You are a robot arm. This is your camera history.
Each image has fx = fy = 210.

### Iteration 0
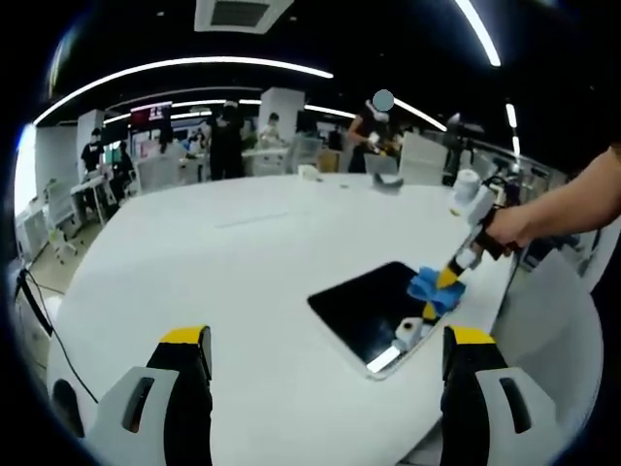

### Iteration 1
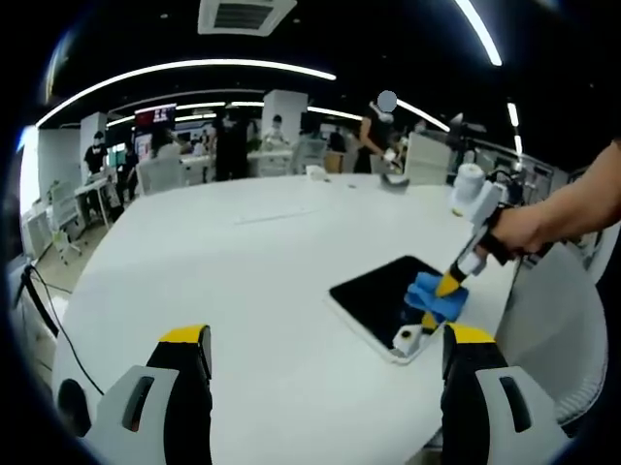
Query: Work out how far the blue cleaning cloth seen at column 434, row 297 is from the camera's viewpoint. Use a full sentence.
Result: The distance between the lens and the blue cleaning cloth seen at column 434, row 297 is 10.9 inches.
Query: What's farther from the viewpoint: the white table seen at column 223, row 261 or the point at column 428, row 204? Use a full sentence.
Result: In terms of distance to the camera, between the white table seen at column 223, row 261 and the point at column 428, row 204 the larger belongs to the point at column 428, row 204.
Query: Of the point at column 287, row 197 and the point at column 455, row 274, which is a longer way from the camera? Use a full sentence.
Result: Of the two, the point at column 287, row 197 and the point at column 455, row 274, the farther is the point at column 287, row 197.
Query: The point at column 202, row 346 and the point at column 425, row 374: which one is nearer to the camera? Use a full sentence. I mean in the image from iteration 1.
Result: Of the point at column 202, row 346 and the point at column 425, row 374, the shallower in depth is the point at column 202, row 346.
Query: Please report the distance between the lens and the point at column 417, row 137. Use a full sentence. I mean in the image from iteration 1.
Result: By my estimate, the point at column 417, row 137 is 45.7 inches from the camera.
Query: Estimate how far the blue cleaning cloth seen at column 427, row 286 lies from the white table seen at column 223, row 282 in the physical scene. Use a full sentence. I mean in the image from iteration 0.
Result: The white table seen at column 223, row 282 and the blue cleaning cloth seen at column 427, row 286 sit about 13.6 inches from each other.
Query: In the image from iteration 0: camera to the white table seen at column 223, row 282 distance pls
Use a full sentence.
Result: Along the camera's viewing axis, the white table seen at column 223, row 282 is 12.3 inches out.
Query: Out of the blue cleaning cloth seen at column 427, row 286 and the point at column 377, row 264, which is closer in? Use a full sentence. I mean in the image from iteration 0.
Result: For the blue cleaning cloth seen at column 427, row 286 versus the point at column 377, row 264, closer to the camera is the blue cleaning cloth seen at column 427, row 286.
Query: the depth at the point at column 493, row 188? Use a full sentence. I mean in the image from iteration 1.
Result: The point at column 493, row 188 sits 7.6 inches from the camera.
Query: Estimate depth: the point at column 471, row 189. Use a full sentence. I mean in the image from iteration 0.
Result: The camera sees the point at column 471, row 189 at a depth of 9.5 inches.
